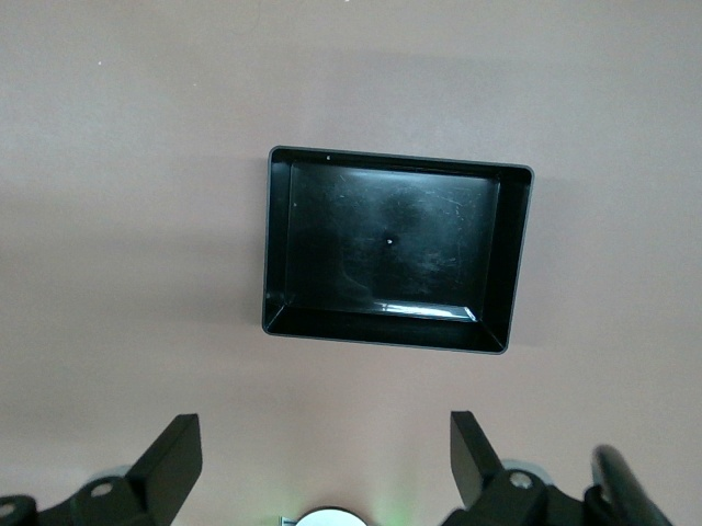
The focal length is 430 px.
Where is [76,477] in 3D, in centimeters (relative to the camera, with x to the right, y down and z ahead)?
(-48.1, 36.9, 72.8)

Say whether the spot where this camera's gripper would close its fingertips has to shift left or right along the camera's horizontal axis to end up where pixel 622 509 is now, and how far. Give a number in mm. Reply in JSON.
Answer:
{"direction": "right", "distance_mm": 69}

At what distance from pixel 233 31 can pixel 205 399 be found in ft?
1.83

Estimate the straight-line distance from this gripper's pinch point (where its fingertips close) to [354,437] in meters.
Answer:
0.57

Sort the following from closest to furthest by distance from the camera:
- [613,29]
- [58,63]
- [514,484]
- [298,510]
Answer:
1. [514,484]
2. [613,29]
3. [58,63]
4. [298,510]

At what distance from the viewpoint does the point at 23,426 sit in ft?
2.35

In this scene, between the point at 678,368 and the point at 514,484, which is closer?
the point at 514,484

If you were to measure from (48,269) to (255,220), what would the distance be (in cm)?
34.0

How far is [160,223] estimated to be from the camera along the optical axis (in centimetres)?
63.8

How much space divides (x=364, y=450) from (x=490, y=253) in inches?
14.82

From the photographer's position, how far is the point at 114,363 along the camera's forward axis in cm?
68.5

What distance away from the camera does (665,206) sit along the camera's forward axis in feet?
1.96

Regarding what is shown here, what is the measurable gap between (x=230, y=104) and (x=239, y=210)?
15.1 cm

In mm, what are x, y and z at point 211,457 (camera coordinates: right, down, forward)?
(-239, 324, 708)

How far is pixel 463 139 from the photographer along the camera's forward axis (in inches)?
23.44

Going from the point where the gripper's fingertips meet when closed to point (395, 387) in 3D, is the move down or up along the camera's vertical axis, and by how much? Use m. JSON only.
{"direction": "down", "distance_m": 0.134}

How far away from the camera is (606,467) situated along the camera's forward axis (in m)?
0.15

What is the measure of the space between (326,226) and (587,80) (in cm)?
41.1

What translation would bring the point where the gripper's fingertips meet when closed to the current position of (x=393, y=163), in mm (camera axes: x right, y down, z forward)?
(64, -196, 408)

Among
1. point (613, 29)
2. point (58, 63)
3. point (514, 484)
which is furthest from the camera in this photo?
point (58, 63)

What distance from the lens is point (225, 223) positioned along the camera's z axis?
2.080ft

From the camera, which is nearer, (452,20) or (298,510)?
(452,20)

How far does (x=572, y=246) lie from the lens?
24.22 inches

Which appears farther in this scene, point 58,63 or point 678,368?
point 678,368

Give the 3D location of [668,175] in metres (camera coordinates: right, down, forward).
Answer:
(0.441, -0.125, 0.589)

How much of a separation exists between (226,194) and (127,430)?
1.427 feet

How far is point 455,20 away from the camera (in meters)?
0.57
